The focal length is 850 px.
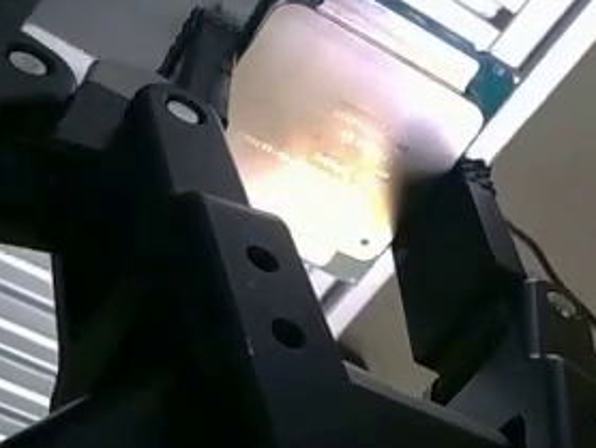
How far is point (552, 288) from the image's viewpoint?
0.120 metres

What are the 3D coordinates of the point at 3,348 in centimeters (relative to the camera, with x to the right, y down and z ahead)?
(-15.1, 6.3, 44.2)

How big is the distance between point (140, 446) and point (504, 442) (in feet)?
0.129

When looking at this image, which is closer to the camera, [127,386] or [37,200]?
[127,386]

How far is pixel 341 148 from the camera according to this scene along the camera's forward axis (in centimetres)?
13.7

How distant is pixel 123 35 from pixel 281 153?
220 millimetres

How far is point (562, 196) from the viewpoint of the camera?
135.9cm

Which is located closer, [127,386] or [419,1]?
[127,386]

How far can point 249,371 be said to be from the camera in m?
0.072

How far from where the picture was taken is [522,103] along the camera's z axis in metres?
0.362

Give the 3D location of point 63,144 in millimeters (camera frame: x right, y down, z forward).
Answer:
(-28, -9, 99)

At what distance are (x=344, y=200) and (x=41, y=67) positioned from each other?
0.057m

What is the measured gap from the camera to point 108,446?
0.233 ft

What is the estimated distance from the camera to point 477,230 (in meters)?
0.129

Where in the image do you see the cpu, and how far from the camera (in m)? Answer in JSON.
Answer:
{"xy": [341, 99], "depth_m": 0.132}

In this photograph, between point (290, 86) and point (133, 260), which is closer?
point (133, 260)

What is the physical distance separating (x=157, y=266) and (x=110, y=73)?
0.130 feet

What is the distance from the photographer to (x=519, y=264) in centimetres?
12.3
